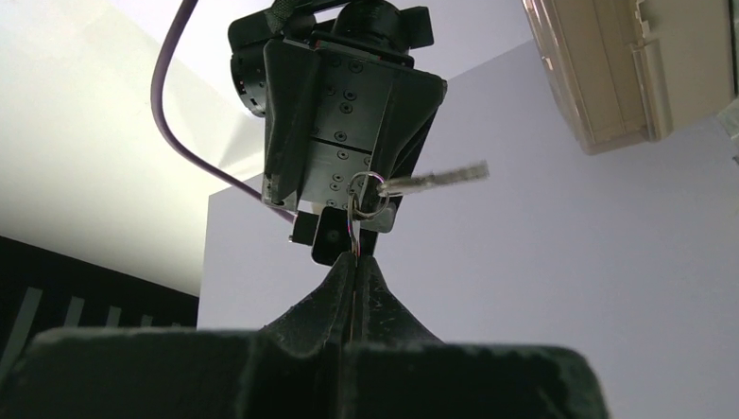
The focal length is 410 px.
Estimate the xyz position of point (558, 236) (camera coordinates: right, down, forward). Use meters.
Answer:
(0.346, 0.050, 0.733)

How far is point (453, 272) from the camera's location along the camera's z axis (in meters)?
0.812

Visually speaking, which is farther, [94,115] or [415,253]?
[94,115]

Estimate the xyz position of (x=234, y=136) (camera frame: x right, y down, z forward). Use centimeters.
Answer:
(-36.8, -19.9, 113.0)

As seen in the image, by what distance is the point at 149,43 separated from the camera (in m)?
0.861

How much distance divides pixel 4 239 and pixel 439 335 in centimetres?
164.4

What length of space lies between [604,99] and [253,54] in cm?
54.5

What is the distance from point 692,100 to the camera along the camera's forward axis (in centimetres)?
58.1

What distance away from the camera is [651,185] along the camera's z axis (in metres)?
0.684

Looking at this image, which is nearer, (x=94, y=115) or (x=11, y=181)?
(x=94, y=115)

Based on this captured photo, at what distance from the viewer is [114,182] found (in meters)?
1.219

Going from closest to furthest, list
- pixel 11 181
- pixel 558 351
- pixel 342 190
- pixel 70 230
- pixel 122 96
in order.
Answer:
1. pixel 558 351
2. pixel 342 190
3. pixel 122 96
4. pixel 11 181
5. pixel 70 230

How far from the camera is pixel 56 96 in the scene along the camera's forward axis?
0.958m

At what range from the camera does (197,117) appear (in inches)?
41.99

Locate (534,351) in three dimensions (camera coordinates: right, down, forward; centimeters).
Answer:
(1.4, 1.2, 3.3)

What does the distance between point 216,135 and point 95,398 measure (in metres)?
1.179

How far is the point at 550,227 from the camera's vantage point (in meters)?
0.746

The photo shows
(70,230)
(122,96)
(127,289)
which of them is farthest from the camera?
(127,289)

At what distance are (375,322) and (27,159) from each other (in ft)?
4.592

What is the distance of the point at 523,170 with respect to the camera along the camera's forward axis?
809mm

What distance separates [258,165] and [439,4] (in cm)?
69.5

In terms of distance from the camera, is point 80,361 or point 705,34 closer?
point 80,361

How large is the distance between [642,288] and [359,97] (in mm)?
658
